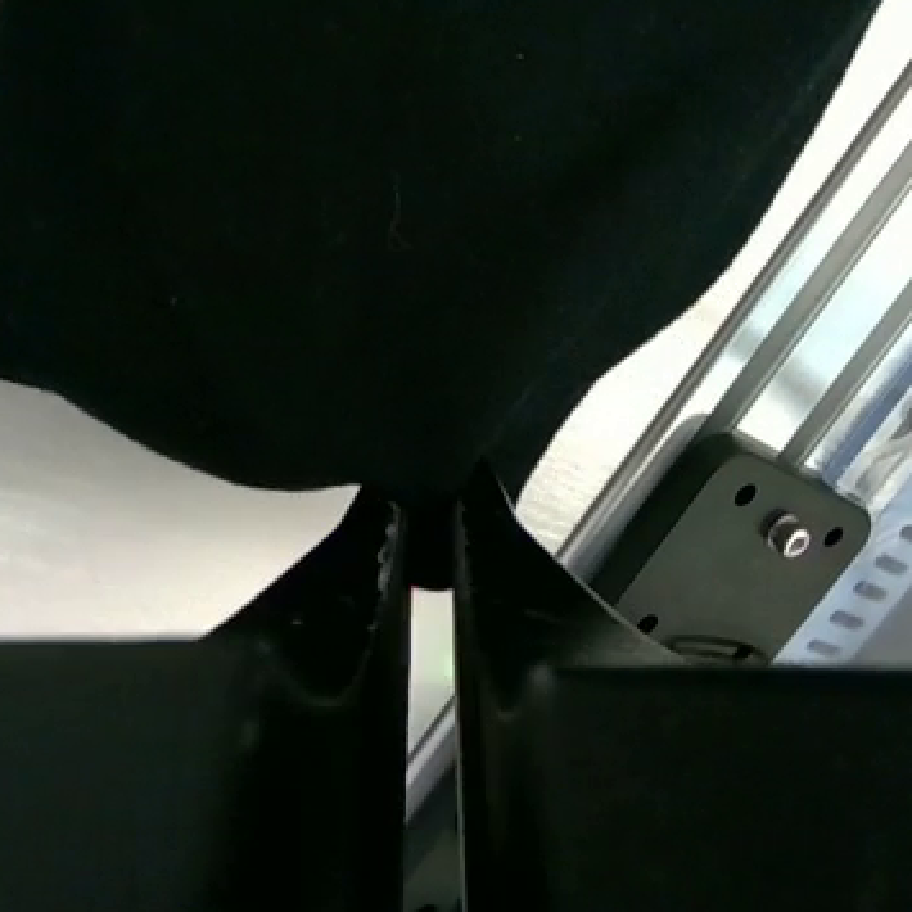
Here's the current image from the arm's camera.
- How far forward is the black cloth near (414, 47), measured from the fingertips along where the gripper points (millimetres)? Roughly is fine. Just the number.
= 28
